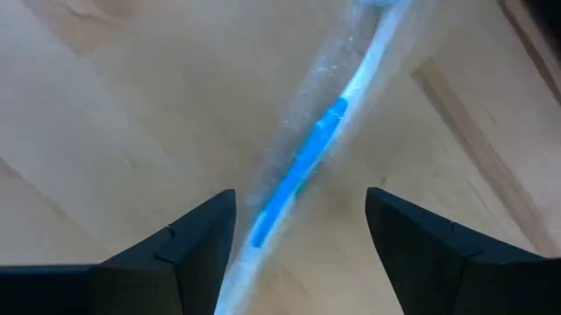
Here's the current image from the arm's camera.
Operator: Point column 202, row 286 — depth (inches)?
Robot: 2.8 in
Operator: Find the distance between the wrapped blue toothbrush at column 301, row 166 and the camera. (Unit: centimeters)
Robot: 11.1 cm
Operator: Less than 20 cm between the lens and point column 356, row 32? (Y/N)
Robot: Y
